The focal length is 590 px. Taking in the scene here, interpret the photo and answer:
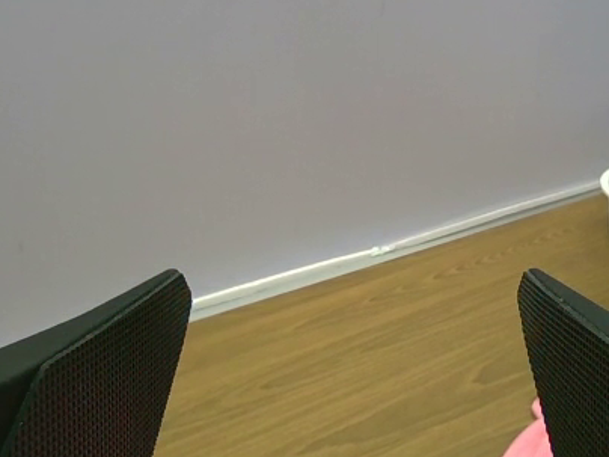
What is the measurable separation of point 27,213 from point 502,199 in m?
0.63

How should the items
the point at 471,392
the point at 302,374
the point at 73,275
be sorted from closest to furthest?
the point at 471,392
the point at 302,374
the point at 73,275

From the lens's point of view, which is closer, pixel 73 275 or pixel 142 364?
pixel 142 364

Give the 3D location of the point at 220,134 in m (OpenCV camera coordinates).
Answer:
(-0.092, -0.104, 0.668)

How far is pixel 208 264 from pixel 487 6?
47.0 centimetres

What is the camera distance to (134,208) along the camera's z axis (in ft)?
2.22

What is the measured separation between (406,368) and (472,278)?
0.18 meters

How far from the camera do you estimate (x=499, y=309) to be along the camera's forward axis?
676 millimetres

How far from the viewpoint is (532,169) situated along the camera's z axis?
863 millimetres

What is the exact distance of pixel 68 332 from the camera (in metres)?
0.11

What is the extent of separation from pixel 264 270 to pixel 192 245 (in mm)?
105

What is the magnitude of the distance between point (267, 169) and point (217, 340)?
204 millimetres

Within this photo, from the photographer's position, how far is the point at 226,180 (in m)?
0.70

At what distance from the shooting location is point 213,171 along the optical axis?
2.256ft

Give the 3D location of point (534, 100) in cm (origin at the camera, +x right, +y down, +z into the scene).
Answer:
(32.5, -18.2, 79.9)

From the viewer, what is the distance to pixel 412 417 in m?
0.56

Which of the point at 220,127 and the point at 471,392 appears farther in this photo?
the point at 220,127

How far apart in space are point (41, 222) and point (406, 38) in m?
0.45

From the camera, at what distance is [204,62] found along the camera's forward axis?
623 millimetres

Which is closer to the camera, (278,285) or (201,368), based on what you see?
(201,368)

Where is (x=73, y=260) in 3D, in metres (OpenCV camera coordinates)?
(-0.253, 0.034, 0.683)

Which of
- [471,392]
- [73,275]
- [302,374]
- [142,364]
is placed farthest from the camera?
[73,275]

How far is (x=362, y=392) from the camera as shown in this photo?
59.6 centimetres
